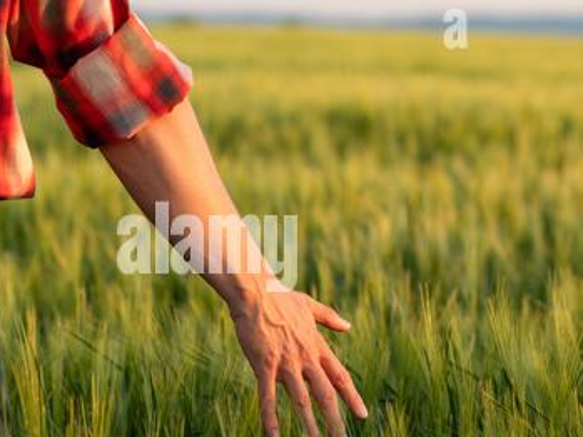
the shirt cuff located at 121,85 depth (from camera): 2.13 m
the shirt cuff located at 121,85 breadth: 0.13 m
